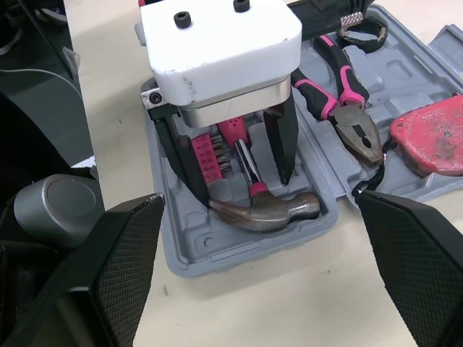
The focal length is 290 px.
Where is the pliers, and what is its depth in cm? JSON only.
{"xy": [356, 128], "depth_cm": 21.0}
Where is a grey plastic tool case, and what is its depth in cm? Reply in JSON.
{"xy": [409, 75], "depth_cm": 23.1}
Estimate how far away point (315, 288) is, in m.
0.17
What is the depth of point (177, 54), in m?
0.09
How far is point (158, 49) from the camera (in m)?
0.09
